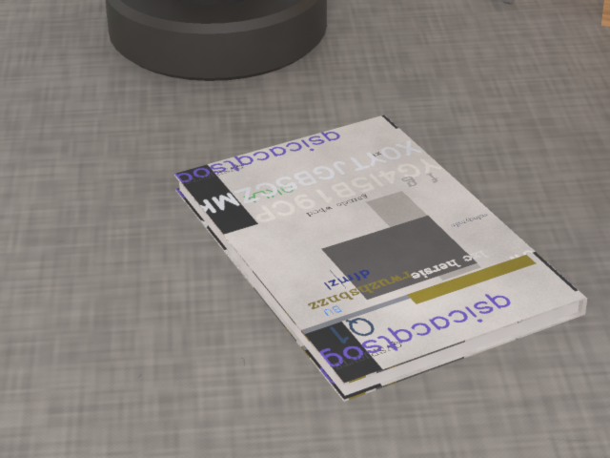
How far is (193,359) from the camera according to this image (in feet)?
1.930

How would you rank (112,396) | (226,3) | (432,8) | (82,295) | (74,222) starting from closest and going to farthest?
(112,396) < (82,295) < (74,222) < (226,3) < (432,8)

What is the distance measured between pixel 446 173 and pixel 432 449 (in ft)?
0.592

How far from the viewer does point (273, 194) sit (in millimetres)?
670

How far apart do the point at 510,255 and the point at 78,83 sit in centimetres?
27.9

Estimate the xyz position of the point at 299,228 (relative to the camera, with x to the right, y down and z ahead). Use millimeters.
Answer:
(-2, 0, 647)

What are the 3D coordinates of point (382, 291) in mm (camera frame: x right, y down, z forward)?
(33, 27, 608)

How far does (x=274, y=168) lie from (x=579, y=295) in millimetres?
167

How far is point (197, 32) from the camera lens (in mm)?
759

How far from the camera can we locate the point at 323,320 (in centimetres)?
59.3

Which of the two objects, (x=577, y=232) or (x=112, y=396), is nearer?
(x=112, y=396)

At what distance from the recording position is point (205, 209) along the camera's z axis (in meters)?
0.661

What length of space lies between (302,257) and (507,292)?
0.301 feet

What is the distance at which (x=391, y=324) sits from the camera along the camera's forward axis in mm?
590

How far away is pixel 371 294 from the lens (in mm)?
607

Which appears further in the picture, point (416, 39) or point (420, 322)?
point (416, 39)

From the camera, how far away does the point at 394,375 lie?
1.887 feet
